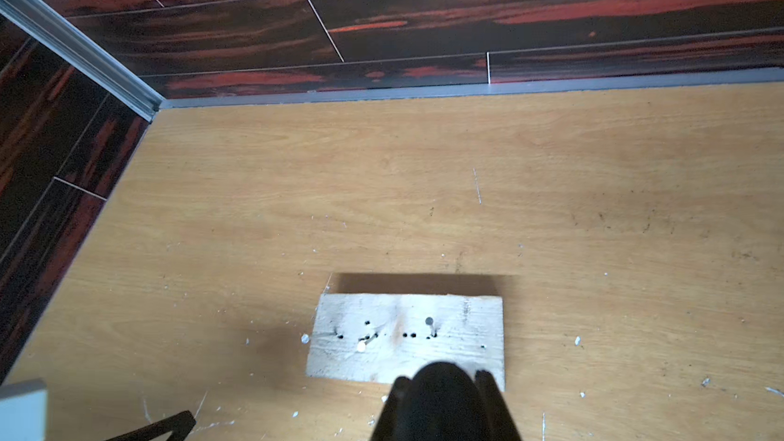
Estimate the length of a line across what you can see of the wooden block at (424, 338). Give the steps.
Actual span: about 20.0 cm
Edge pixels: (312, 332), (503, 343)
Span in the image = sqrt((503 - 312)^2 + (343 - 332)^2) = 191 px
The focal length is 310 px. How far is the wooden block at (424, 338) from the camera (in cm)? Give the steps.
Distance = focal length * actual span / span in the image = 310 * 20.0 / 191 = 32.5 cm
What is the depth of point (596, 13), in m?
0.373
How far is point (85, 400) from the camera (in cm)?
40.0
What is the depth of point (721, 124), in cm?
37.9
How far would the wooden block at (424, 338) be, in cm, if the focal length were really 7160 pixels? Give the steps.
Distance = focal length * actual span / span in the image = 7160 * 20.0 / 191 = 749.7 cm
